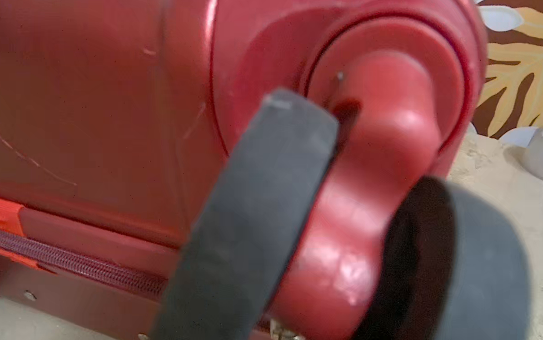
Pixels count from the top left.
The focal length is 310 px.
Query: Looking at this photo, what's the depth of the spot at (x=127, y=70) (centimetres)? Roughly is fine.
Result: About 9 centimetres
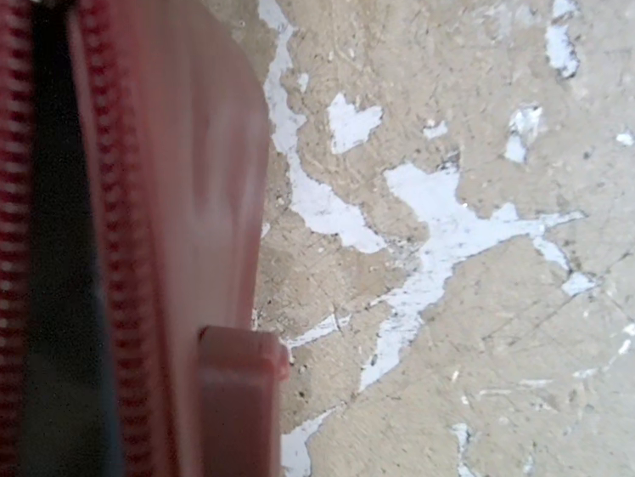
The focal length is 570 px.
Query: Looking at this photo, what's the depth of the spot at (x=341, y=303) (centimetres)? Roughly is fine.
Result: About 17 centimetres
